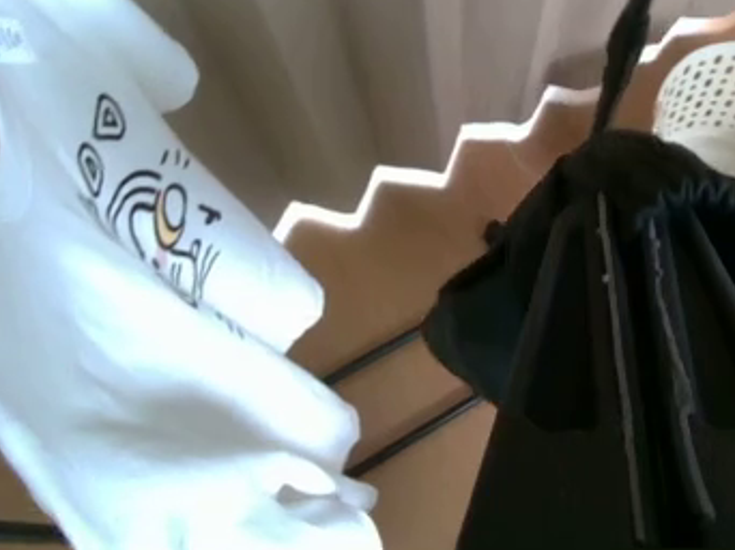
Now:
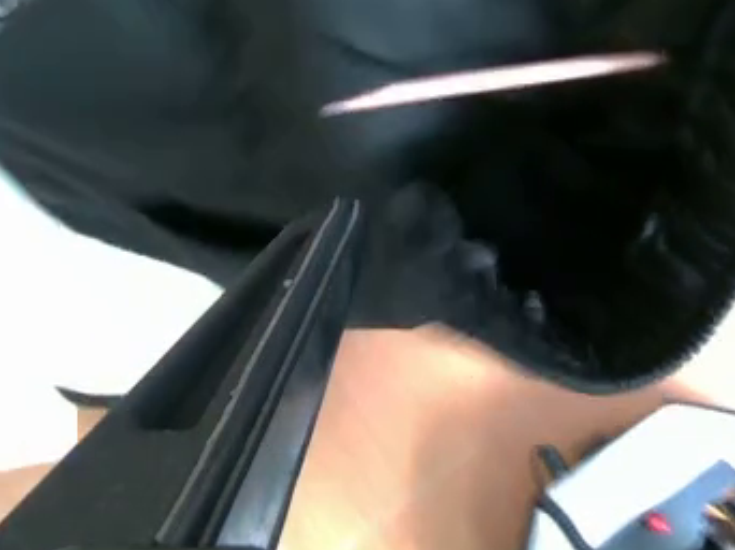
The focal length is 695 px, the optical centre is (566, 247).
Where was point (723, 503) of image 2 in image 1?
out of view
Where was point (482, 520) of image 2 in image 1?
out of view
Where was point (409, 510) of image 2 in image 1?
out of view
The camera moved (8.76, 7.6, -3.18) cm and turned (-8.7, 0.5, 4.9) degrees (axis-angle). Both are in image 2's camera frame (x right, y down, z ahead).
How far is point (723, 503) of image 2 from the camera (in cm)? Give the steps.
Match in image 1: out of view, so can't triangulate
Depth ≈ 102.9 cm
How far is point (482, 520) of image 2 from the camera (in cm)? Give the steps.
Match in image 1: out of view, so can't triangulate
Depth ≈ 118.9 cm
